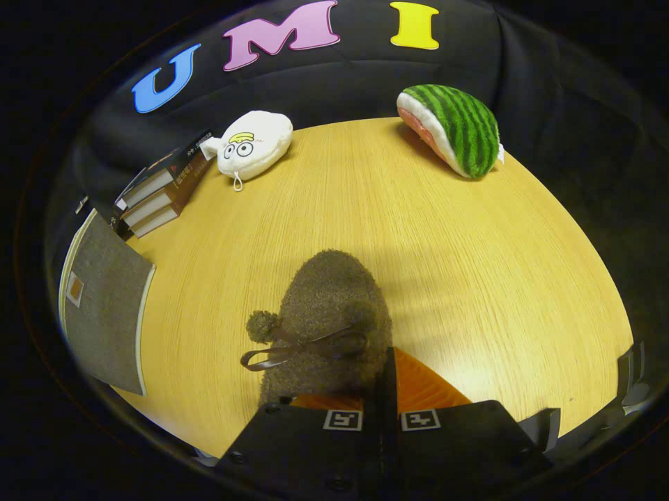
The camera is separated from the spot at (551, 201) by 225 millimetres.
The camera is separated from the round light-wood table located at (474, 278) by 190 millimetres.
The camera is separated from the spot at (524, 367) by 119 millimetres.
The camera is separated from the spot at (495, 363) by 133 millimetres.
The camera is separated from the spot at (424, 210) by 262 millimetres.
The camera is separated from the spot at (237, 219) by 337 millimetres.
